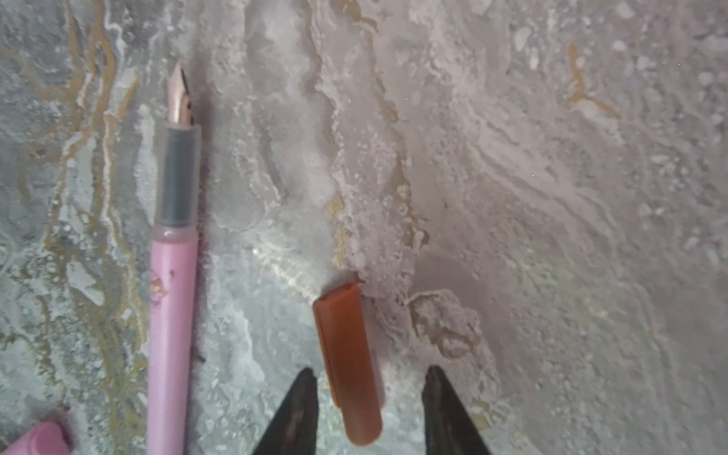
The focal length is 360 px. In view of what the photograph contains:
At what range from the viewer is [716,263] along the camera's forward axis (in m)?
0.094

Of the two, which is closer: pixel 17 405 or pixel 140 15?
pixel 140 15

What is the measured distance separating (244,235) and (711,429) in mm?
139

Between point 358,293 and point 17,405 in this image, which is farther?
point 17,405

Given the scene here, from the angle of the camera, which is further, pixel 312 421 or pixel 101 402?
pixel 101 402

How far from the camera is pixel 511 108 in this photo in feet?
0.298

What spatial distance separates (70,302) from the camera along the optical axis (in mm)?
124

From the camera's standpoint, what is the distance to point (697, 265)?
0.094m

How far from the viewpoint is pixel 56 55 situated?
0.103 metres

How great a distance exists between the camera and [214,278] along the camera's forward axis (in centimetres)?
11.4

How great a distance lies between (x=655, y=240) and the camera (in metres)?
0.094

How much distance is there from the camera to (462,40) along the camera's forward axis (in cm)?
8.8

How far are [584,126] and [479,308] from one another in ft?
0.172

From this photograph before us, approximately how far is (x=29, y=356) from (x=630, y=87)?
0.200 m

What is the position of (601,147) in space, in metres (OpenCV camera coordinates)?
(0.060, -0.019, 0.090)

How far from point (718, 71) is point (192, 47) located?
134mm

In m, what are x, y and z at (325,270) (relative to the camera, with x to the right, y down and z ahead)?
(-0.011, 0.011, 0.108)
